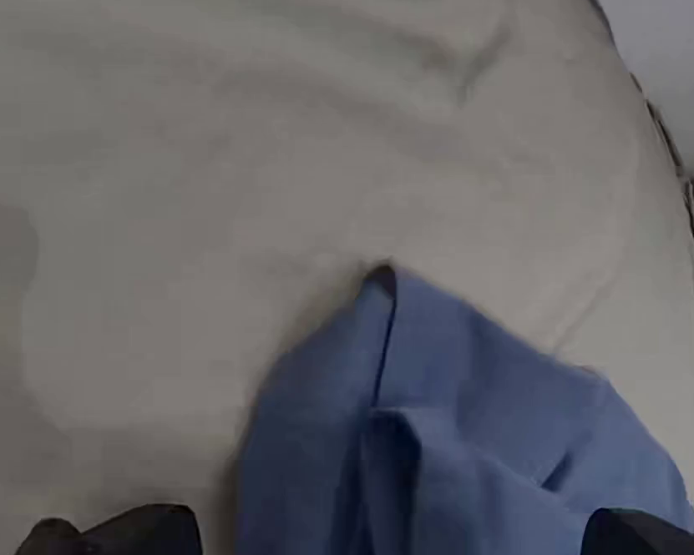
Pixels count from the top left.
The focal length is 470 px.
Question: Guess how far pixel [361, 245] is from the lens.
Answer: 0.179 m

Question: Depth to pixel [190, 17], please.
Answer: 0.158 m

Question: For this image, determine the depth of pixel [84, 462].
Answer: 0.097 m

Question: From the viewpoint of this shot, is pixel [459, 138] under 0.4 m away? (yes/no)
Answer: yes

Question: What distance separates pixel [196, 47] from the camera?
Answer: 0.156 m

Question: What's the straight distance from pixel [687, 190] over to pixel [459, 138]?
Answer: 1.361 m

Question: Pixel [687, 190] or pixel [132, 179]: which one is farther away from the camera?
Answer: pixel [687, 190]

